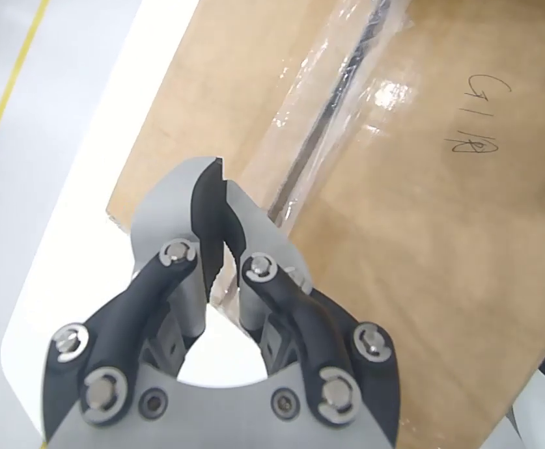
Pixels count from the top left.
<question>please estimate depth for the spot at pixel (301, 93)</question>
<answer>6.6 in</answer>
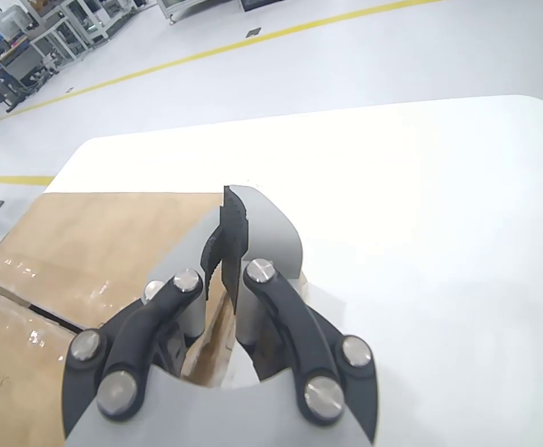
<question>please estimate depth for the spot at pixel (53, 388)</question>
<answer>6.2 in</answer>
